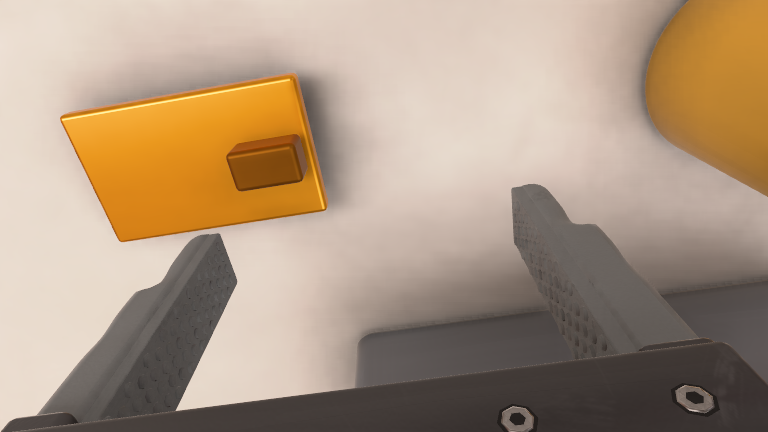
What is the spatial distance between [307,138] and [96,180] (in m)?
0.085

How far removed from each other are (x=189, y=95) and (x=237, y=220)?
52 millimetres

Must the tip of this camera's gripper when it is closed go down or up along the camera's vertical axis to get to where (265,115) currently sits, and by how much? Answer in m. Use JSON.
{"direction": "up", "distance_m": 0.044}

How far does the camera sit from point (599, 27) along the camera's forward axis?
0.570 feet

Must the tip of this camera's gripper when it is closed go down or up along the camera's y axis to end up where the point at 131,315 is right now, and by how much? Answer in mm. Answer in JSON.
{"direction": "down", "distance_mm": 18}

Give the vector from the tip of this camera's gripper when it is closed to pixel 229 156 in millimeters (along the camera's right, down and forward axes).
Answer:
(-48, -27, 8)

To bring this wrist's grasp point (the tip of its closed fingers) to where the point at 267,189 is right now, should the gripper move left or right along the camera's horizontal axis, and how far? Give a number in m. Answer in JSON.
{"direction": "left", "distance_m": 0.041}

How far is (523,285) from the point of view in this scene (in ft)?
0.741

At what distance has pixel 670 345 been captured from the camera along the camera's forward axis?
0.250 ft

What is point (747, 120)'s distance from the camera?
0.128m

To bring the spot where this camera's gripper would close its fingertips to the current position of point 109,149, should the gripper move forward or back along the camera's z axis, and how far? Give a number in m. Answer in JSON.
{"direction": "forward", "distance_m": 0.023}

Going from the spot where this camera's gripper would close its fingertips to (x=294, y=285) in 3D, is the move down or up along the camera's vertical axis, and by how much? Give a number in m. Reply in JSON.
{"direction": "down", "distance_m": 0.027}

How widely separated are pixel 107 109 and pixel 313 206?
0.083m

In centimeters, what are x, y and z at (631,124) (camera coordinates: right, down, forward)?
(10.2, -3.8, 19.0)

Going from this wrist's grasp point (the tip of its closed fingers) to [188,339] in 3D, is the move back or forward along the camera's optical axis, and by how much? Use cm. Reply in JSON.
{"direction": "back", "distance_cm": 3.2}

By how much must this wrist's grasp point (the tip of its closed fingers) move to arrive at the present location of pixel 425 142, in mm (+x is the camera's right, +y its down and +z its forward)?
(23, -38, 41)

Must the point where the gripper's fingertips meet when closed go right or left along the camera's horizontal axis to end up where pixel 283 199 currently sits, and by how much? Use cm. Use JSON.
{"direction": "left", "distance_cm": 3.5}

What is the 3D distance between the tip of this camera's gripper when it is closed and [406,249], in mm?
67

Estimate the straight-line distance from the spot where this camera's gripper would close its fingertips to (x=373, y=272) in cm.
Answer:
7.3

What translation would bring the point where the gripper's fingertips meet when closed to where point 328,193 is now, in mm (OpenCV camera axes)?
(-19, -17, 51)
